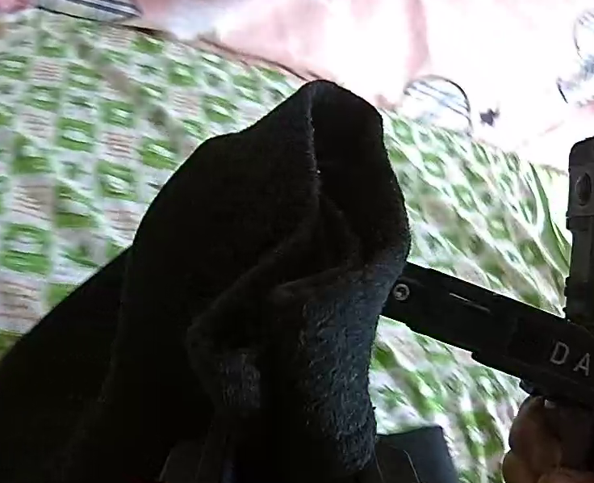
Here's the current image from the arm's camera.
[request] In this image, which is closer: the spot at pixel 458,8 or the spot at pixel 100,35?
[reply] The spot at pixel 100,35.
[request] Along the viewing direction, how far away is the spot at pixel 27,93?
[reply] 0.416 m.
[request] Judge whether the spot at pixel 528,339 lies more than 0.05 m away from the camera.
[reply] Yes.
[request] Quick check: how far is the spot at pixel 27,93 from the spot at pixel 458,8?
[reply] 0.577 m.
[request] Report the depth value at the spot at pixel 210,441.
[reply] 0.096 m.
[request] So how far away from us is the spot at pixel 407,301 in this picture?
[reply] 0.141 m.
[request] How far do you reckon the spot at pixel 528,339 is from the spot at pixel 400,344?
[reply] 0.314 m.
